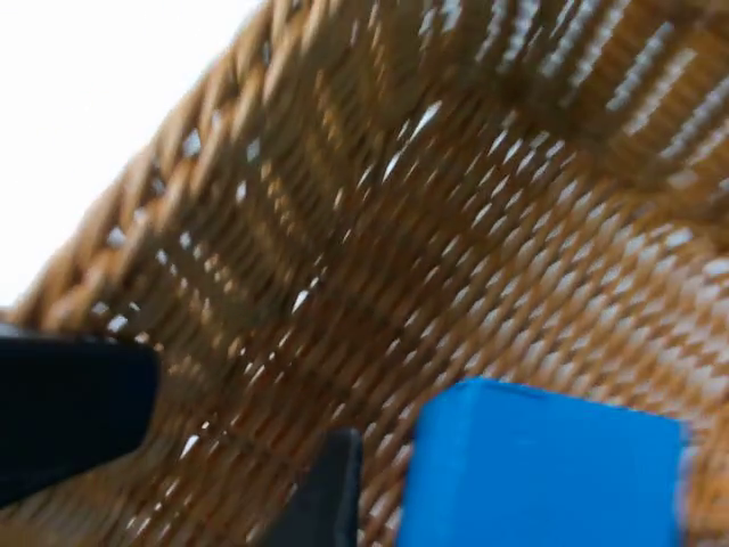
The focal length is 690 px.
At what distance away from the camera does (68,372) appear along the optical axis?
4.58 inches

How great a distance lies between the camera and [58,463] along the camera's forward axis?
11.7cm

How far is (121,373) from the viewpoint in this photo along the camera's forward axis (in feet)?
0.417

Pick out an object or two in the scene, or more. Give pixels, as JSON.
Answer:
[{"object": "blue cube", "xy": [541, 473]}]

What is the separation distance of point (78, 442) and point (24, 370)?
17mm

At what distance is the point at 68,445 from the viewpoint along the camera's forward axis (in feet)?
0.388

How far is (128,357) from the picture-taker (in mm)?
129

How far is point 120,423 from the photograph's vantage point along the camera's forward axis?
129 millimetres

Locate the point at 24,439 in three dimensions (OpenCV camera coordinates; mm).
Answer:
(-54, 23, 112)

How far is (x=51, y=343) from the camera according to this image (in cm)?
11.4

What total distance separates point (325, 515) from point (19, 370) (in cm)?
5.7

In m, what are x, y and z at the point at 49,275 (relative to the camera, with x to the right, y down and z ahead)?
(-0.065, -0.004, 0.145)

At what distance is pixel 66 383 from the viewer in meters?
0.117
